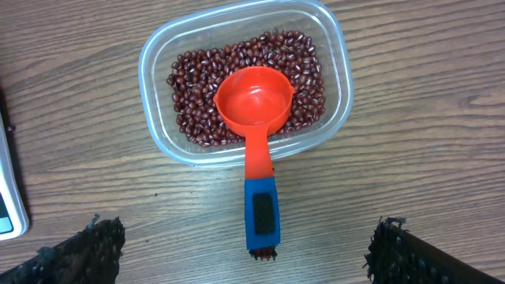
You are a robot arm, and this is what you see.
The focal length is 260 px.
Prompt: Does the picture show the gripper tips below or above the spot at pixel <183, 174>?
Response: Below

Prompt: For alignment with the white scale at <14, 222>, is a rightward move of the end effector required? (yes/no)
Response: No

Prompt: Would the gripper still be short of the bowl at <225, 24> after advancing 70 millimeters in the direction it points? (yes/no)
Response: Yes

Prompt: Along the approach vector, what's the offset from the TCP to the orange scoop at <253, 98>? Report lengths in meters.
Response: 0.160 meters

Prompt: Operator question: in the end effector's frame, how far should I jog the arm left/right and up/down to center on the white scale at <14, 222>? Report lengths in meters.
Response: 0.245 meters to the left, 0.115 meters down

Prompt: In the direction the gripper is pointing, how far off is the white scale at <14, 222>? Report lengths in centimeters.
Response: 13.1 centimeters

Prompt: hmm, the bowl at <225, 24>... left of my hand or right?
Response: Left

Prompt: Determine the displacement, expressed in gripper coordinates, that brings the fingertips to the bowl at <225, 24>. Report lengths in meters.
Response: 0.021 meters to the left, 0.071 meters up, 0.148 meters forward

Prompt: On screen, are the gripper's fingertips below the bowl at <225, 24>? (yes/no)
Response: Yes

